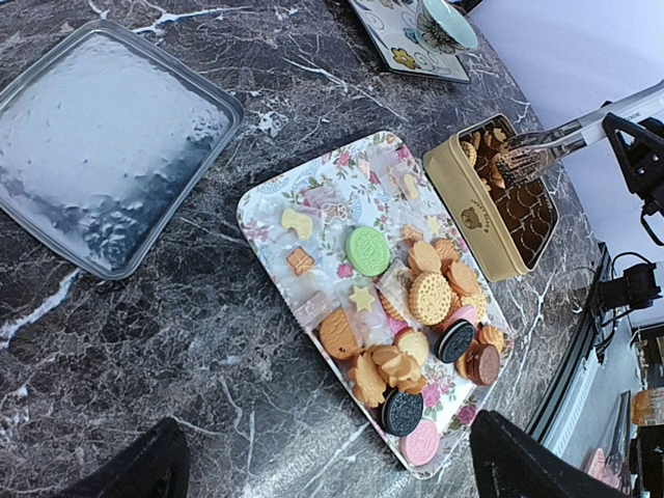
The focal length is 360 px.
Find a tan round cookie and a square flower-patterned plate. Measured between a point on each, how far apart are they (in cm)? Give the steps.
Tan round cookie: at (430, 300), depth ~ 30.3 cm
Square flower-patterned plate: at (452, 399), depth ~ 31.8 cm
Gap across the image ~ 11.1 cm
Depth gap = 31.8 - 30.3 = 1.5 cm
Straight-line distance = sqrt(gap across the image**2 + depth gap**2) = sqrt(11.1**2 + 1.5**2) = 11.2 cm
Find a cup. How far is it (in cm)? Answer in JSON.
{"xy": [443, 31], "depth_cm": 41.6}
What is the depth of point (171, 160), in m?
0.251
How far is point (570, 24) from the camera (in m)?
0.585
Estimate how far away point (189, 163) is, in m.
0.257
